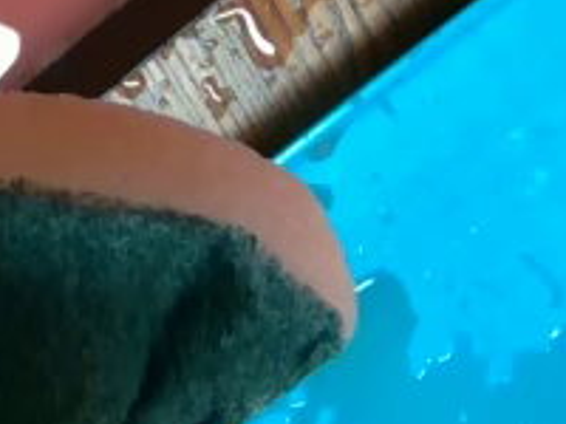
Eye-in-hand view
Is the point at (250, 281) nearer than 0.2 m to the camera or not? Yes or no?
yes
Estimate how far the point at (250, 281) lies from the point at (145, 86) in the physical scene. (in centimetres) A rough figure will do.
19 cm
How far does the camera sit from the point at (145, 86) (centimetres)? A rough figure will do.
27 cm
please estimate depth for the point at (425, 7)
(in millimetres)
296 mm
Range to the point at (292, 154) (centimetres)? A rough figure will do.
28 cm
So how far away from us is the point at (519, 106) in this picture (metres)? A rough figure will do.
0.32 m
